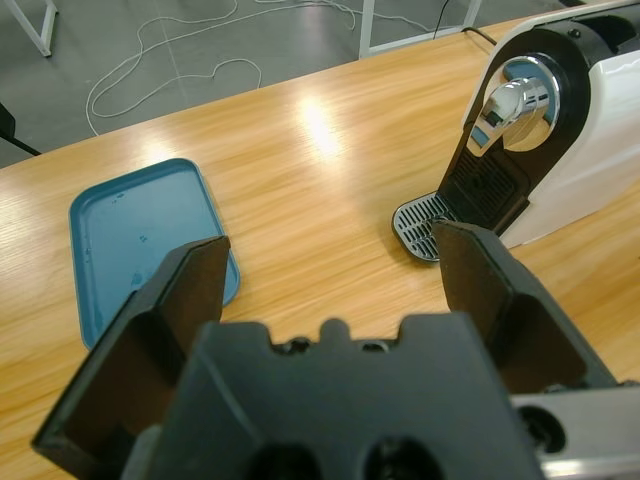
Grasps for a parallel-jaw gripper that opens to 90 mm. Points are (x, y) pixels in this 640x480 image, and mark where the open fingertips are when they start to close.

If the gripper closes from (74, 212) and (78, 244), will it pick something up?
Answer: No

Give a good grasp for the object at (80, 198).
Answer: [[108, 176], [114, 199]]

